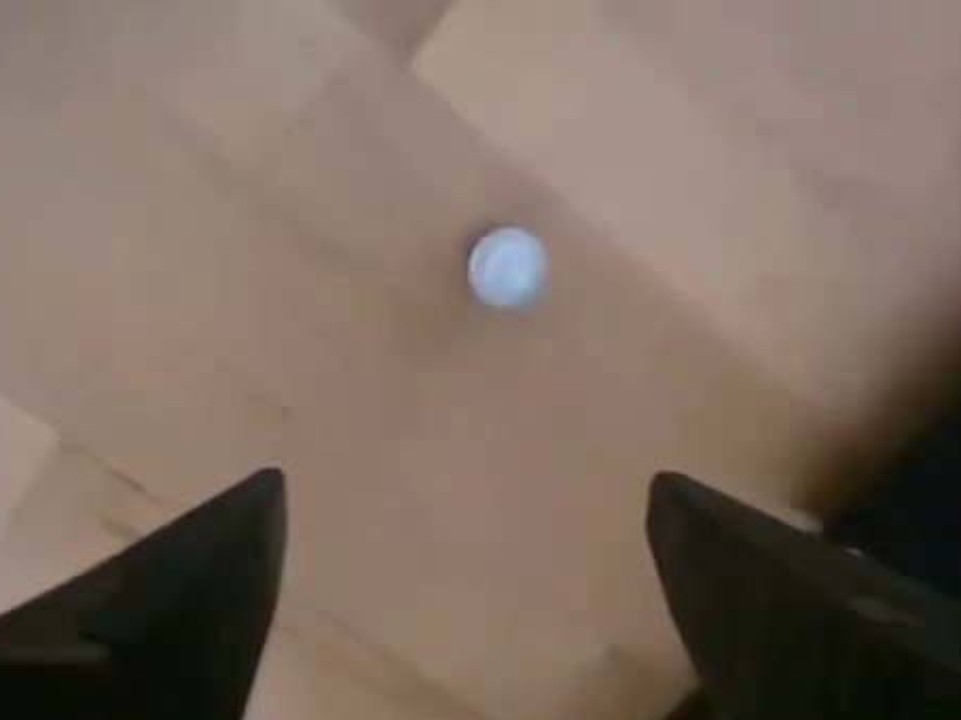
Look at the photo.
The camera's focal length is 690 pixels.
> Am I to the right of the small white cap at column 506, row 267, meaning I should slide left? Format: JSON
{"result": false}
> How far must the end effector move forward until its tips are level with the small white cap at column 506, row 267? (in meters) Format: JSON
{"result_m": 0.064}
